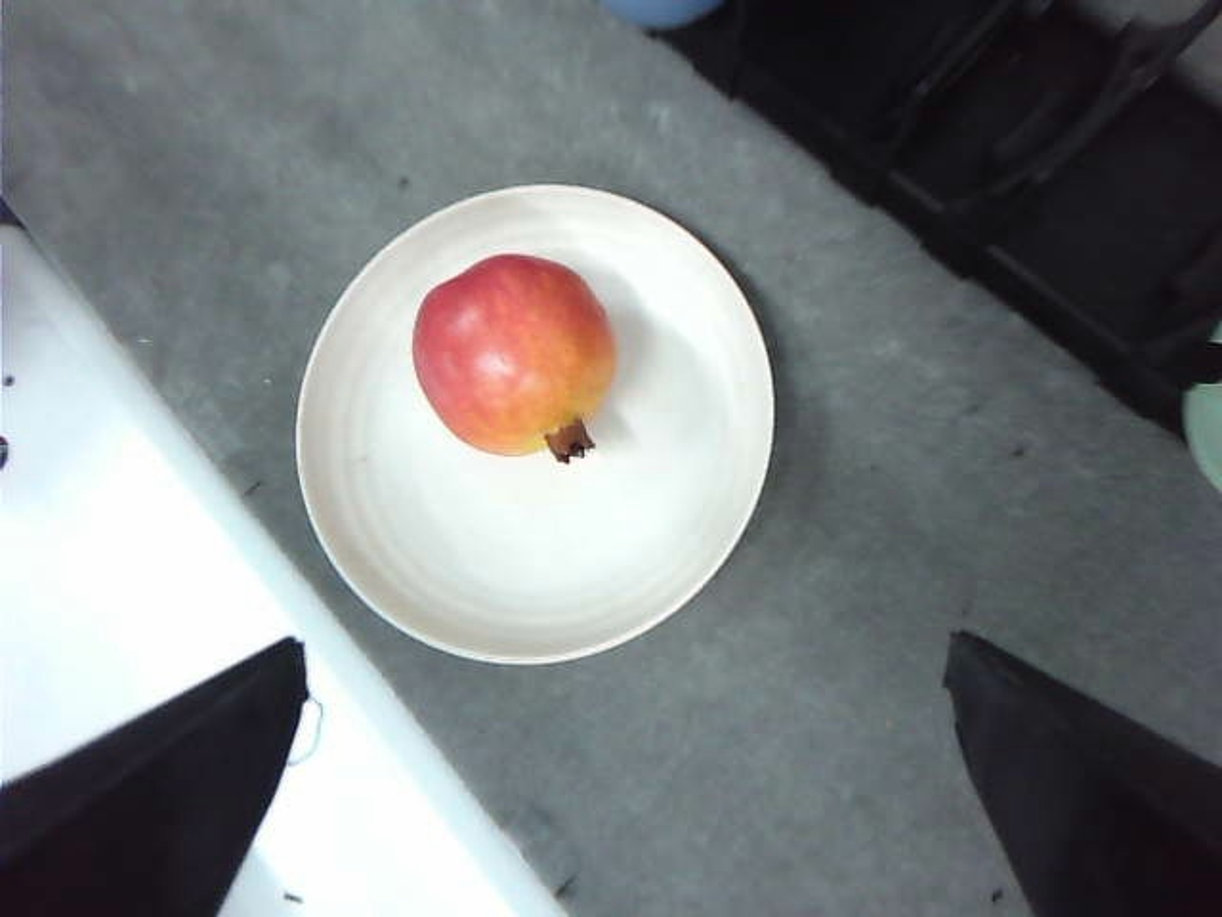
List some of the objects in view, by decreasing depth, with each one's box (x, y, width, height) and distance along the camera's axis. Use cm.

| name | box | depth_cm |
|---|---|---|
| white sink | [0, 227, 561, 690] | 39.8 |
| white plate | [296, 185, 477, 478] | 36.8 |
| black dish rack | [661, 0, 561, 434] | 33.3 |

